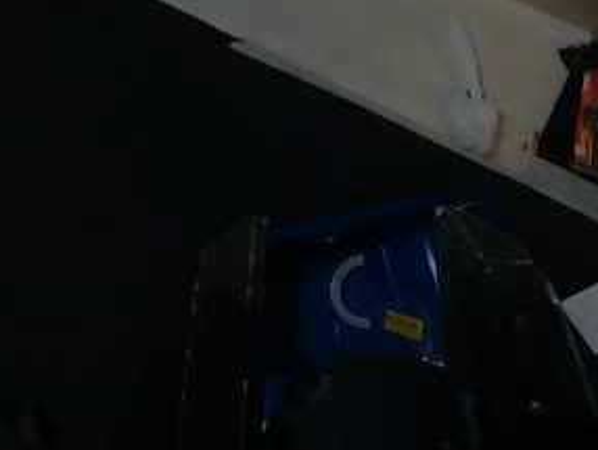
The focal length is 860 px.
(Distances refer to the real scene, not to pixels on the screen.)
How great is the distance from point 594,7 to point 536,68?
2.90 inches

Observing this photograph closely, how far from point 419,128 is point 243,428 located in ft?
2.146

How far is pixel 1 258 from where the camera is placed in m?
0.729

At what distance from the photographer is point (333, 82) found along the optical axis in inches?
29.78

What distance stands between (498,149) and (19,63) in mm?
434

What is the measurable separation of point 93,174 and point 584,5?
45.0 cm

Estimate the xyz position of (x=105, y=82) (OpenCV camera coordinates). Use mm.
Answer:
(-173, -128, 755)

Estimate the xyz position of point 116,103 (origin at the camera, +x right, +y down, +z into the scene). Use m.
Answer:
(-0.162, -0.108, 0.751)

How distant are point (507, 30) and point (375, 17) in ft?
0.395

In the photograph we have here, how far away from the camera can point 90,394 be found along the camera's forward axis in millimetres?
711

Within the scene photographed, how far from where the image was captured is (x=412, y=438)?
0.105 metres

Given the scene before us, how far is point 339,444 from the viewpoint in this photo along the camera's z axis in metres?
0.110

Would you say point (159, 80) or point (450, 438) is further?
point (159, 80)

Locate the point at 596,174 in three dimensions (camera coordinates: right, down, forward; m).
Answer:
(0.250, -0.043, 0.721)

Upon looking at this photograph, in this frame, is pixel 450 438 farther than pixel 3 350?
No

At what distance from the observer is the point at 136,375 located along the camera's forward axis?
0.714 meters

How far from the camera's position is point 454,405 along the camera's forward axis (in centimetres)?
10.8

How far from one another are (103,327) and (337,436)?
2.074 ft

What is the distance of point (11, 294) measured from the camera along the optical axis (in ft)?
2.376

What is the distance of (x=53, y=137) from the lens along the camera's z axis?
2.446 ft
